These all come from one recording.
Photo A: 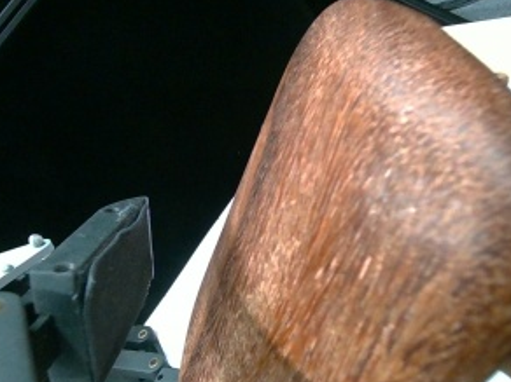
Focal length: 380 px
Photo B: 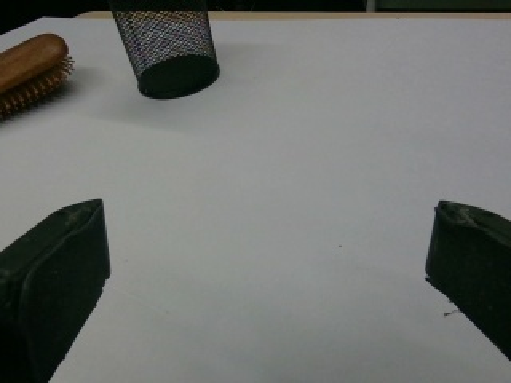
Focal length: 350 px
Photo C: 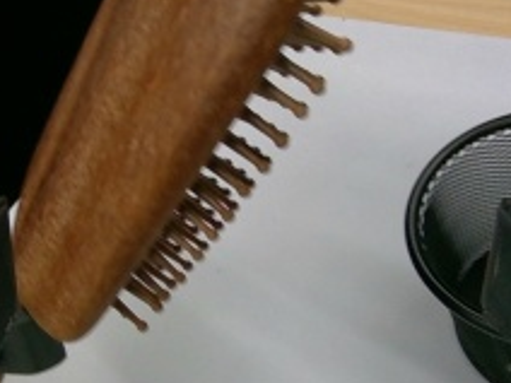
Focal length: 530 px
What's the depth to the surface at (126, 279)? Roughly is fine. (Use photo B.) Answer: about 176 millimeters
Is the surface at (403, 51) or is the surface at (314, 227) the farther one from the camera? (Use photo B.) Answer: the surface at (403, 51)
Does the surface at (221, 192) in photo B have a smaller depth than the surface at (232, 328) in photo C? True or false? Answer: true
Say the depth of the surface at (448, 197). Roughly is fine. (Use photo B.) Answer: about 194 millimeters
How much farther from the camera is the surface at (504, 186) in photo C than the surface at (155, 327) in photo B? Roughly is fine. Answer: 74 millimeters
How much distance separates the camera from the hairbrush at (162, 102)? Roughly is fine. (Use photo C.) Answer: about 107 millimeters
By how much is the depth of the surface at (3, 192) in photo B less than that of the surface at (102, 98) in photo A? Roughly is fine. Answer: 817 millimeters
